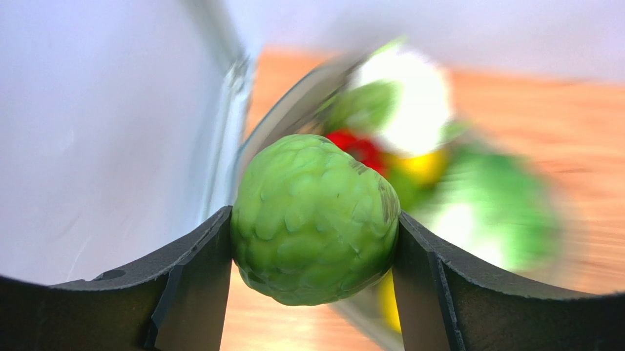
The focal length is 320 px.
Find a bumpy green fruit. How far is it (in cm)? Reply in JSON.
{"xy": [315, 211], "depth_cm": 10.9}
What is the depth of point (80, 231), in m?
0.262
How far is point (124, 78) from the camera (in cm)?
29.4
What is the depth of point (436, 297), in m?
0.090
